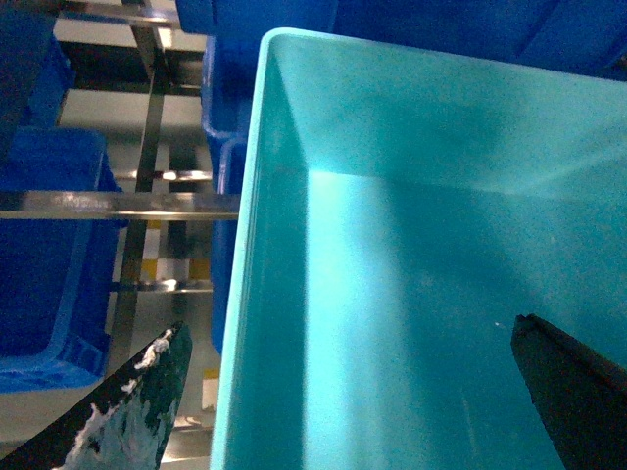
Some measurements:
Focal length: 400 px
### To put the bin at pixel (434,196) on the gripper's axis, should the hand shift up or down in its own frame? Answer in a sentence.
In the tool frame, pointing straight at the bin at pixel (434,196) requires the gripper to move down.

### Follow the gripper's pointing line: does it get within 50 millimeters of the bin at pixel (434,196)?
No

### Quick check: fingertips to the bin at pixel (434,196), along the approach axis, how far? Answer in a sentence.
To be level with the bin at pixel (434,196), the gripper must still advance 211 millimeters.

